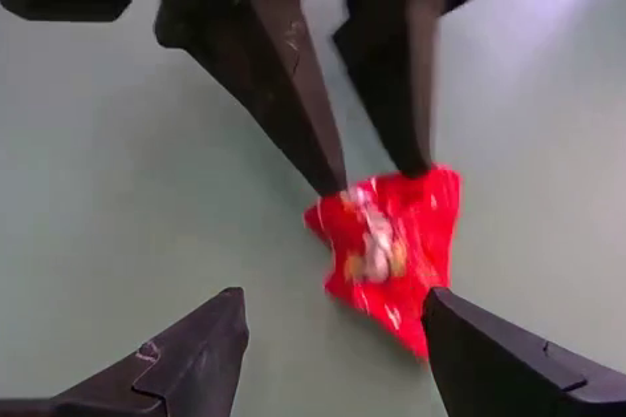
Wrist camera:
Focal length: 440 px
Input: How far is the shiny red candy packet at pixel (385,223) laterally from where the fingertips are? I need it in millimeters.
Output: My estimate is 16 millimeters right.
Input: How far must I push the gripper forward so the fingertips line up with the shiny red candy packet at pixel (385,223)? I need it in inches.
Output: 1.4 inches ahead.
